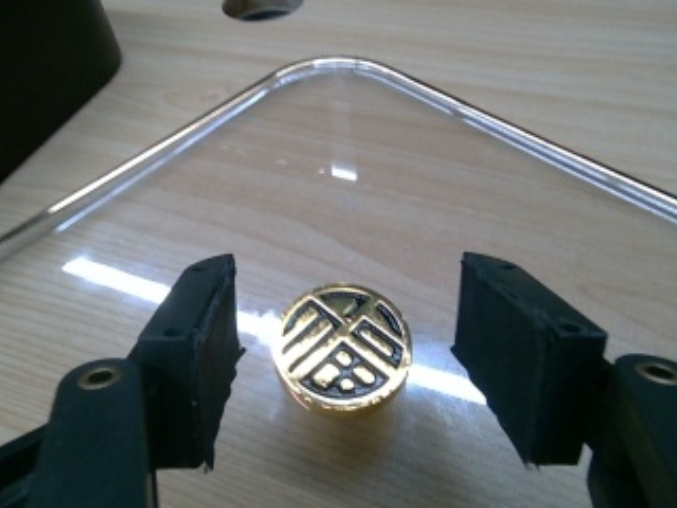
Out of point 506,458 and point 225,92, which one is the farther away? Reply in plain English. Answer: Point 225,92 is further.
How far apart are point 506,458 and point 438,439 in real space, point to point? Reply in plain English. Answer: Around 1.7 cm, point to point.
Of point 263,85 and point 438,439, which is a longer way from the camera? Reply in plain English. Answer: The more distant is point 263,85.
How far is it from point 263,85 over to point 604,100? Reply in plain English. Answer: I get 15.5 cm.
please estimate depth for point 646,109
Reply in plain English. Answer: Somewhere near 20.5 cm.
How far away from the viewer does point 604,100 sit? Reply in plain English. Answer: Roughly 20.9 cm.
